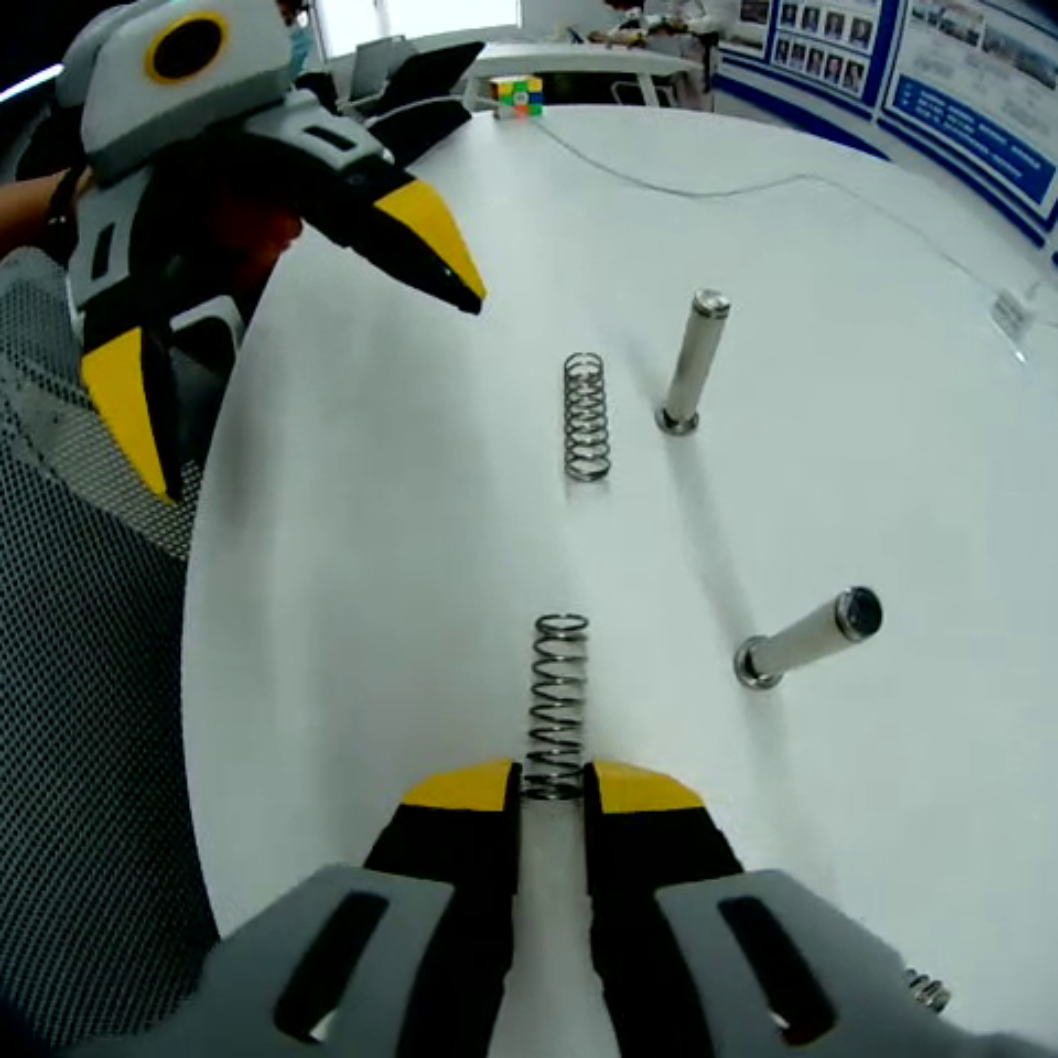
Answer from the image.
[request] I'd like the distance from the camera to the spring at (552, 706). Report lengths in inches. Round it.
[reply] 5 in
